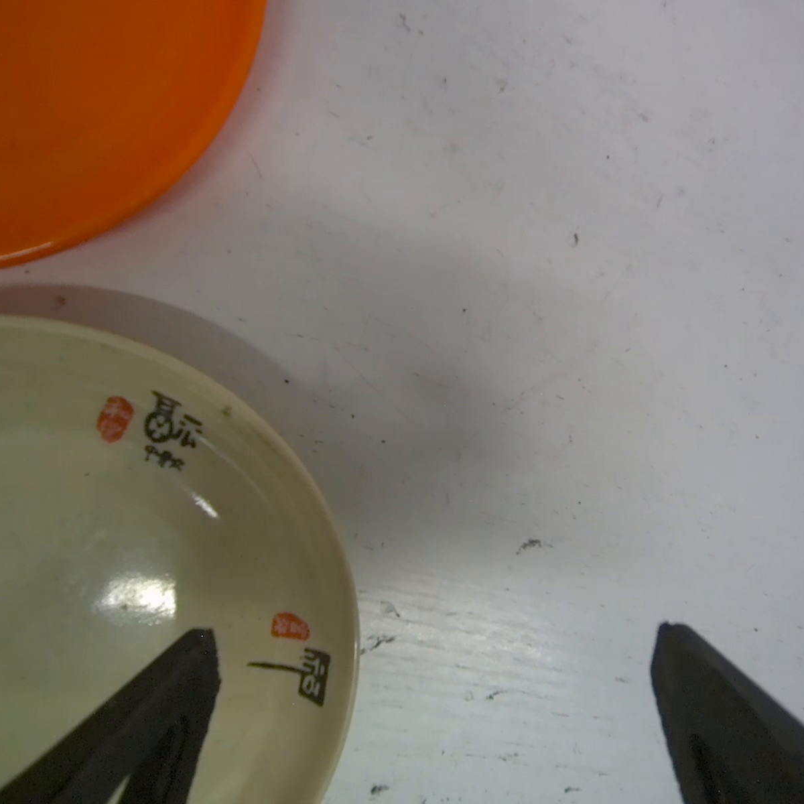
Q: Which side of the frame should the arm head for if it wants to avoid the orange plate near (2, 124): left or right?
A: right
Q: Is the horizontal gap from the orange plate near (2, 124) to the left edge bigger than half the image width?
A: no
